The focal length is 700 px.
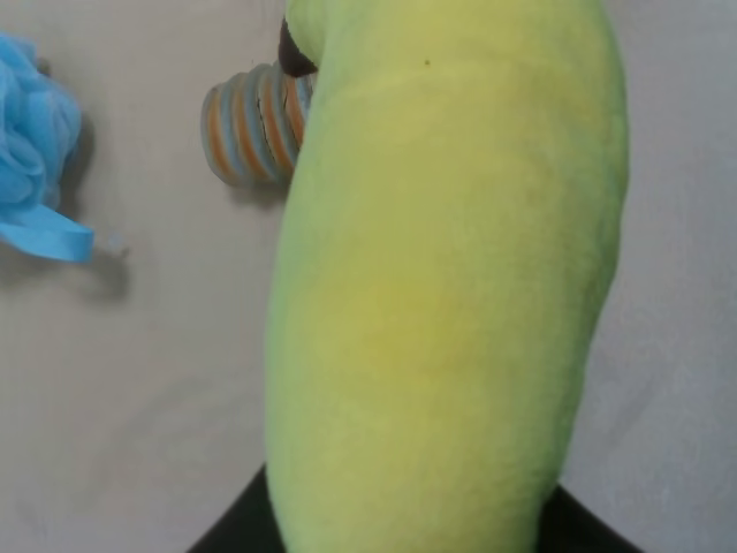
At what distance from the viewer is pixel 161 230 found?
17.04 inches

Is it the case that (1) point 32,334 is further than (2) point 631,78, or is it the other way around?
(1) point 32,334

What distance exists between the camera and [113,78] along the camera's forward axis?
435mm

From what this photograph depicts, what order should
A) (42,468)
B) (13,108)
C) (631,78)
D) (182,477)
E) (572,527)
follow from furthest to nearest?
(42,468), (182,477), (13,108), (631,78), (572,527)

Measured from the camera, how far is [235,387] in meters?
0.42

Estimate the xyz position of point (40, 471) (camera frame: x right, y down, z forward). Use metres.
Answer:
(-0.233, 0.136, 0.499)

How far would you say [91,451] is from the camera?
477 mm

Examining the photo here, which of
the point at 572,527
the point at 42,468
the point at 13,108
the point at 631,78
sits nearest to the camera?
the point at 572,527

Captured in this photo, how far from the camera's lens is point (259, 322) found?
1.350 feet

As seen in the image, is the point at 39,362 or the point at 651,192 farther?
the point at 39,362

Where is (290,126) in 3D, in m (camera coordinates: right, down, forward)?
(-0.039, -0.073, 0.338)

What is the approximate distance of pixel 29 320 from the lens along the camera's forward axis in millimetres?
487

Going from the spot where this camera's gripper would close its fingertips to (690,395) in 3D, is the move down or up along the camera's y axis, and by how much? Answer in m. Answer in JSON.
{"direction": "down", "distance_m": 0.026}

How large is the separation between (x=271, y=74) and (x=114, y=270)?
7.12 inches

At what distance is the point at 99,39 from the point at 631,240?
1.093ft

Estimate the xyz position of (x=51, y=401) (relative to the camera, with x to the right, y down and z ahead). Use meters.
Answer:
(-0.220, 0.085, 0.487)

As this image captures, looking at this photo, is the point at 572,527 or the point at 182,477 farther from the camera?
the point at 182,477

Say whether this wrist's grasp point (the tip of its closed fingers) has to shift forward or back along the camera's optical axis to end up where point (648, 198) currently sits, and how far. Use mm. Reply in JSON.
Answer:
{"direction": "forward", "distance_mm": 201}

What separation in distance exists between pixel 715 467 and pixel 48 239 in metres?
0.36

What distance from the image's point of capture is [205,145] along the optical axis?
36.8 cm

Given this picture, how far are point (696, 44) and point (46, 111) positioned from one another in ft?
1.13

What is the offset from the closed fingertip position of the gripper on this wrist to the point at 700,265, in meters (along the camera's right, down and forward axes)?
(0.143, -0.033, 0.196)

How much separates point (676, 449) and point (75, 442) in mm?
377

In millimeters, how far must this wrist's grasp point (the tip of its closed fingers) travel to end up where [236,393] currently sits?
318

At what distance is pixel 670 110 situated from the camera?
1.028ft

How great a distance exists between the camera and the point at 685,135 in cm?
31.2
